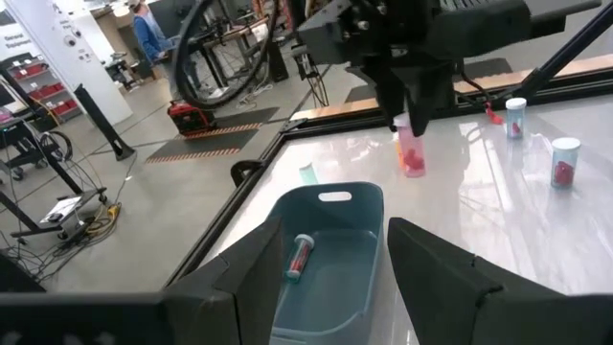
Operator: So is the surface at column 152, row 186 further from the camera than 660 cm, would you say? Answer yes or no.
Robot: No
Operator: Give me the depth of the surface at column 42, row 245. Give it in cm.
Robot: I'd estimate 264.2 cm.
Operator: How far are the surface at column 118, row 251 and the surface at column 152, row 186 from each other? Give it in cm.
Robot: Roughly 86.0 cm in a straight line.
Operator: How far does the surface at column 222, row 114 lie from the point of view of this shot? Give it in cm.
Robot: Around 405.0 cm.
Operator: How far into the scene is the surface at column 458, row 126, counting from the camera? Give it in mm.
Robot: I'd say 580 mm.
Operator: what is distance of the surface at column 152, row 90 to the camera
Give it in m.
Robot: The camera is 5.499 m from the surface at column 152, row 90.
